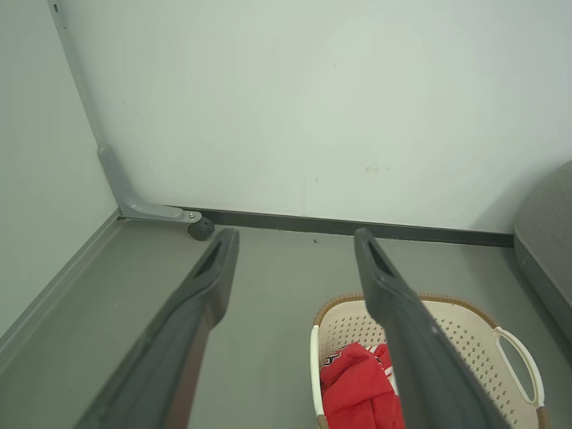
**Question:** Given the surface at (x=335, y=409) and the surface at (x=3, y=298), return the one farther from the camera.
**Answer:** the surface at (x=3, y=298)

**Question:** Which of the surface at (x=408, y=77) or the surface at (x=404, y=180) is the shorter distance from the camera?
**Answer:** the surface at (x=408, y=77)

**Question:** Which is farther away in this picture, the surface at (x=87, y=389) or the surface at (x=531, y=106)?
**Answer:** the surface at (x=531, y=106)

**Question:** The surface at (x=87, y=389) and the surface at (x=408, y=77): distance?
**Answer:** 81.0 cm

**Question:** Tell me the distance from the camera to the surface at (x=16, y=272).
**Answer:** 47.5 cm

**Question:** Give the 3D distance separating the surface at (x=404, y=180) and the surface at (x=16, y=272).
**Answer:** 79.1 cm

